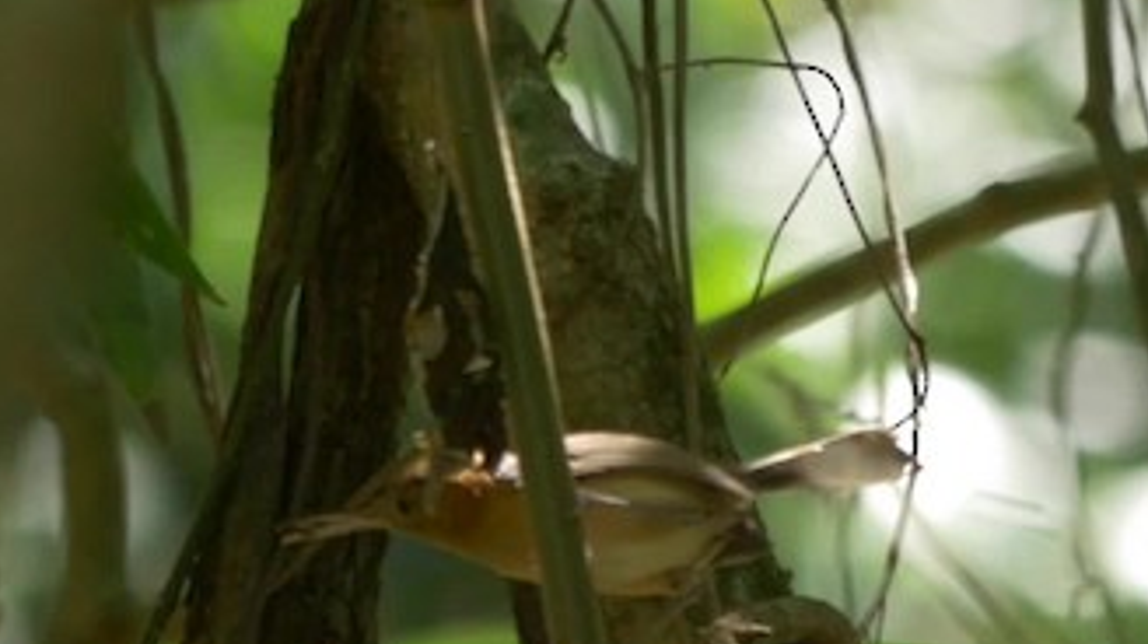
Q: Let's figure out how wide the bird is. [m] Roughly is fine.
A: roughly 0.03 m
Q: What's the biggest dimension of the bird in m? Roughly is fine.
A: roughly 0.14 m
Q: How much distance separates the camera from the bird in m? Roughly is fine.
A: roughly 0.99 m
